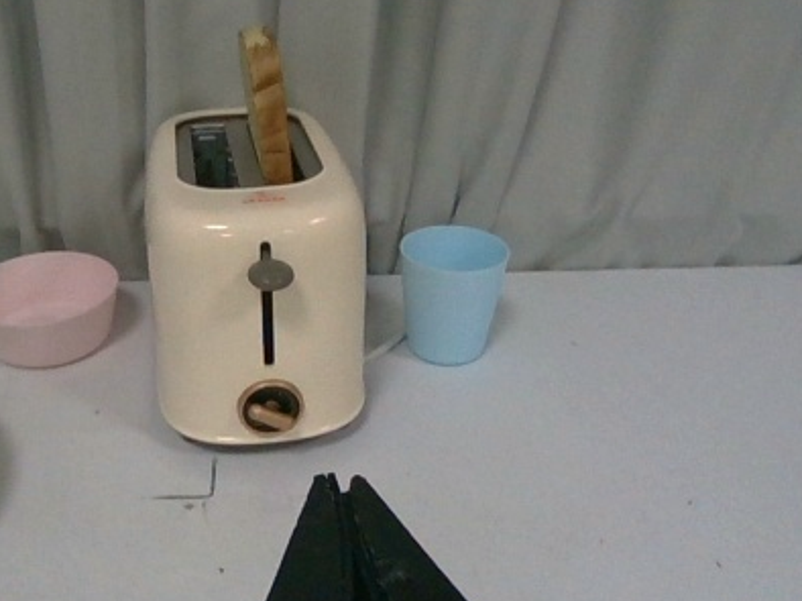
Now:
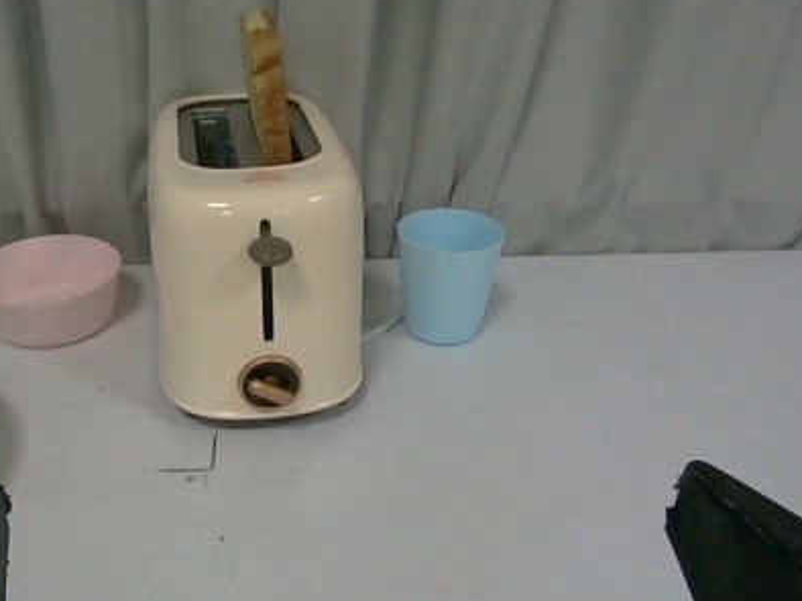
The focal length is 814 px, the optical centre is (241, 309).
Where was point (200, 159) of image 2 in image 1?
[198, 178]
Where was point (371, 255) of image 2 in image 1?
[373, 272]
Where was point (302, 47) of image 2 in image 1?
[302, 62]
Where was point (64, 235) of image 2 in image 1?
[60, 252]
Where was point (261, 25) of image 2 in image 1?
[261, 41]
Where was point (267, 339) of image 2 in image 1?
[268, 363]
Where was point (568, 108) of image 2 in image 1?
[574, 123]
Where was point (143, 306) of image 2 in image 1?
[141, 324]
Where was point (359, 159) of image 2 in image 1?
[361, 176]
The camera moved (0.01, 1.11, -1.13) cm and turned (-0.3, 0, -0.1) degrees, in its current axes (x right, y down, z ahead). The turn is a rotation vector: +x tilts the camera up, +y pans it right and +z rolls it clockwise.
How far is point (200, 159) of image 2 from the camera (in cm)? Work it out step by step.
Same point in image 1: (198, 178)
Lens distortion: small
With the camera's turn undone = (198, 178) rotated by (0.3, 0, 0.1) degrees = (198, 174)
Parallax in y = 174 - 159 = 15 px
Pixels from centre = 174 - 309 = -135 px
Depth = (focal length * move down - pixels from centre * move ahead) / parallax = (814 * 1.11 - (-135) * (-1.13)) / 15 = (903.54 - 152.55) / 15 = 750.99 / 15 = 50.1 cm
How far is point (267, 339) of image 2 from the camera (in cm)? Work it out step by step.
Same point in image 1: (268, 363)
Lens distortion: small
With the camera's turn undone = (268, 363) rotated by (0.3, 0, 0.1) degrees = (268, 359)
Parallax in y = 359 - 339 = 20 px
Pixels from centre = 359 - 309 = 50 px
Depth = (focal length * move down - pixels from centre * move ahead) / parallax = (814 * 1.11 - 50 * (-1.13)) / 20 = (903.54 - (-56.5)) / 20 = 960.04 / 20 = 48.0 cm
